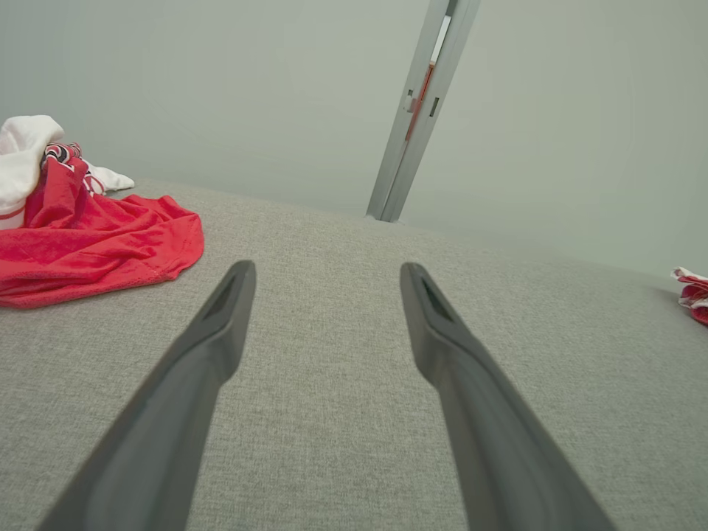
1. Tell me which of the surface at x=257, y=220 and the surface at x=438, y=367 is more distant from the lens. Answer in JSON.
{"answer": "surface at x=257, y=220"}
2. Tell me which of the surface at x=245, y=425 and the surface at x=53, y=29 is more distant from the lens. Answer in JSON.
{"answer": "surface at x=53, y=29"}
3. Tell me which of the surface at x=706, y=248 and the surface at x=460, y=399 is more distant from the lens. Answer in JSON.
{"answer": "surface at x=706, y=248"}
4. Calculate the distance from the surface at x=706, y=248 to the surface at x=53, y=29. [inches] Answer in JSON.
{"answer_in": 57.8}
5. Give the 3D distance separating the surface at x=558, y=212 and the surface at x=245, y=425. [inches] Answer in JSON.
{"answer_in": 33.1}
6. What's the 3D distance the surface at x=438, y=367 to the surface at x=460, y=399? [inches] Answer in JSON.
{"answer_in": 0.4}
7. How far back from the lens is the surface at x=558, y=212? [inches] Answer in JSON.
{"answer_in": 32.7}
